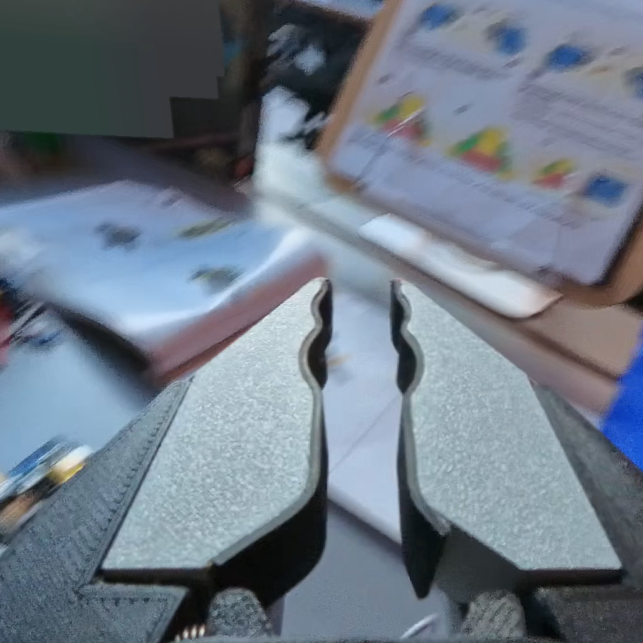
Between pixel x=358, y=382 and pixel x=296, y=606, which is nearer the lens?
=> Pixel x=296, y=606.
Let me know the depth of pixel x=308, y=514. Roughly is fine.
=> 3 inches.
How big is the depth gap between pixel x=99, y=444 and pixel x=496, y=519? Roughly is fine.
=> 9 inches.
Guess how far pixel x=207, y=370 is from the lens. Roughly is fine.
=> 4 inches.
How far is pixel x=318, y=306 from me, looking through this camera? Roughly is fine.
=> 5 inches.
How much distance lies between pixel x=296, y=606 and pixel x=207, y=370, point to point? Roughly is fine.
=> 7 inches.
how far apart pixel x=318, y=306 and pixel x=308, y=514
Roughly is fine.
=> 2 inches.
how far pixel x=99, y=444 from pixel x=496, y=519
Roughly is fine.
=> 11 inches.
